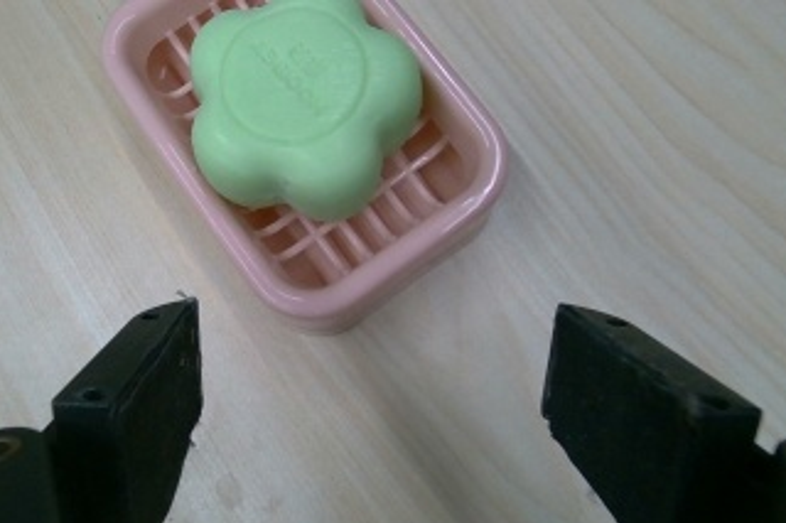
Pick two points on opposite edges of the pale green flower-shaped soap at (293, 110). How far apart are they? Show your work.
Actual size ~ 5.8 cm
Endpoints: (202, 110), (418, 110)
Size in pixels = 418 - 202 = 216 px
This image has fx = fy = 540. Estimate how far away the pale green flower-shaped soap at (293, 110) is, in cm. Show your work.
Distance = focal length * actual size / size in pixels = 540 * 5.8 / 216 = 14.5 cm
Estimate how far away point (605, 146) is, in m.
0.18
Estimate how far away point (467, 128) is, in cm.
15.6
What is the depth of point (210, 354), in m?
0.18
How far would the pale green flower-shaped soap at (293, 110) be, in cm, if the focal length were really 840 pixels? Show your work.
Distance = focal length * actual size / size in pixels = 840 * 5.8 / 216 = 22.6 cm
